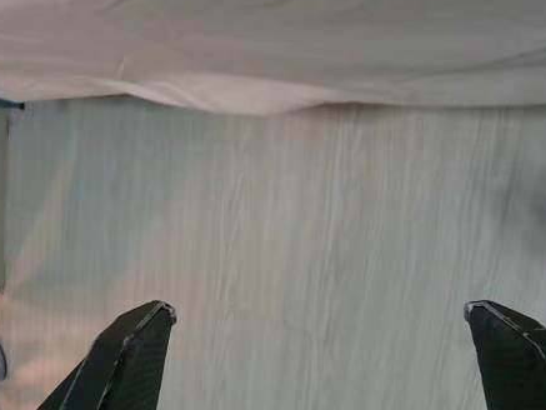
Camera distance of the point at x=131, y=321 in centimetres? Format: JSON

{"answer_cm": 9.3}

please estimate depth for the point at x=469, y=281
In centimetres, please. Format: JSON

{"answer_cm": 53.0}

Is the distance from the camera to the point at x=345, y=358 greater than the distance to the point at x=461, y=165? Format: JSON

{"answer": true}

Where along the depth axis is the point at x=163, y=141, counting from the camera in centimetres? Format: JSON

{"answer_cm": 90.4}

